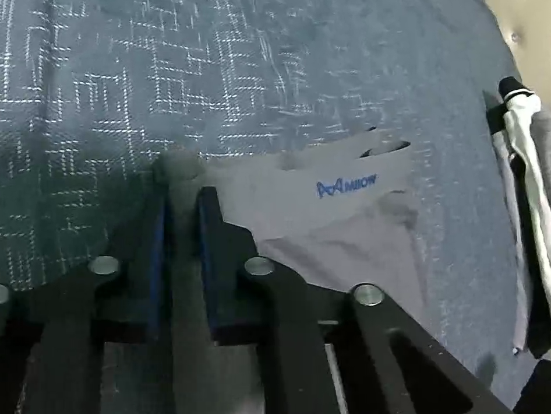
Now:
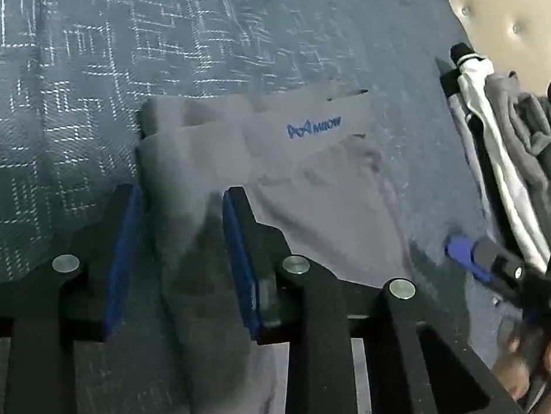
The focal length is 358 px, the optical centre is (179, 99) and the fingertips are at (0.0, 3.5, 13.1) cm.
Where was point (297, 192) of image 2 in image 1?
[322, 248]
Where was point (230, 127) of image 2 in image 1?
[253, 185]
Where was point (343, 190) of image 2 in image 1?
[373, 249]
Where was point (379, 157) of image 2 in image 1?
[415, 213]
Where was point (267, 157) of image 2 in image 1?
[292, 216]
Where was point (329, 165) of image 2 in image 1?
[361, 224]
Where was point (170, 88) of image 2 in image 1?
[191, 145]
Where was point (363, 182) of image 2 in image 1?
[395, 240]
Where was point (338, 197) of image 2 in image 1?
[366, 255]
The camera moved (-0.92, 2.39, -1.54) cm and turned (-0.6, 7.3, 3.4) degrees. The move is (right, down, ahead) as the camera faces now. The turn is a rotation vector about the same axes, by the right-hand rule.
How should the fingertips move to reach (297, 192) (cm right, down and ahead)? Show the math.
Match in image 1: (322, 248)
Lens distortion: too large to triangulate
Estimated depth ≈ 16.9 cm
Right of the camera ≈ 6.0 cm
Down from the camera ≈ 4.7 cm
From the fingertips = (right, down, depth) − fingertips = (6.0, 4.7, 16.9) − (0.0, 3.5, 13.1) = (6.0, 1.2, 3.8) cm
Is that point where the fingertips would close? no
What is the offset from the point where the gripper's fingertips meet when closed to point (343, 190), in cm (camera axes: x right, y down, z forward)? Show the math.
Match in image 1: (373, 249)
Lens distortion: too large to triangulate
Estimated depth ≈ 19.0 cm
Right of the camera ≈ 9.7 cm
Down from the camera ≈ 5.4 cm
From the fingertips = (right, down, depth) − fingertips = (9.7, 5.4, 19.0) − (0.0, 3.5, 13.1) = (9.7, 1.9, 5.9) cm
Is that point where the fingertips would close? no
